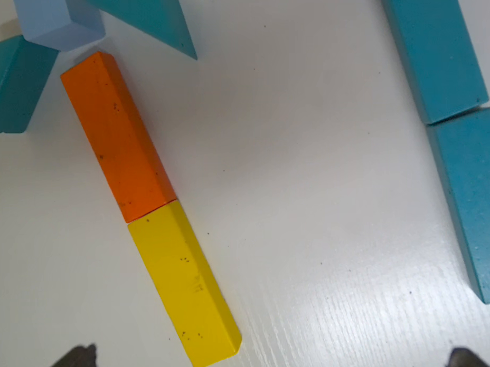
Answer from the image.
To fit around the orange bar at <94, 82>, the fingers should spread 32 millimeters.
Edge to edge, the yellow bar at <164, 238> spans 33 millimeters.
The camera is separated from the orange bar at <94, 82> by 200 millimeters.
Measured end to end, the orange bar at <94, 82> is approximately 88 millimeters.
Taking depth into account, the yellow bar at <164, 238> and the orange bar at <94, 82> are 92 millimeters apart.
Tip to tip, the yellow bar at <164, 238> measures about 90 millimeters.
